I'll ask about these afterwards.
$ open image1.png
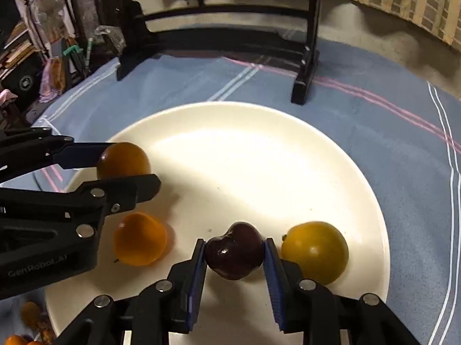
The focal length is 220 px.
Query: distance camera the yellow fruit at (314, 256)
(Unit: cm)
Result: From the viewpoint of this photo, the yellow fruit at (314, 256) is 10.5 centimetres away.
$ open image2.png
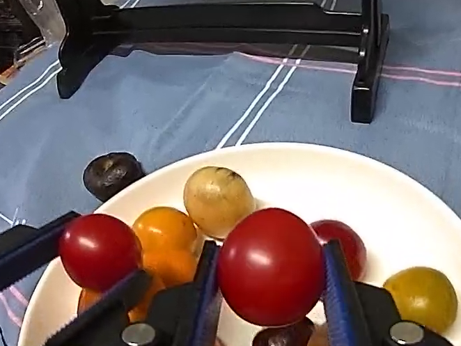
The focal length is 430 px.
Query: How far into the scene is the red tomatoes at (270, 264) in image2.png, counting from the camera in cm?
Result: Relative to the camera, the red tomatoes at (270, 264) in image2.png sits at a depth of 10.1 centimetres.
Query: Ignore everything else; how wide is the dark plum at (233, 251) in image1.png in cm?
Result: The estimated width of the dark plum at (233, 251) in image1.png is 3.2 centimetres.
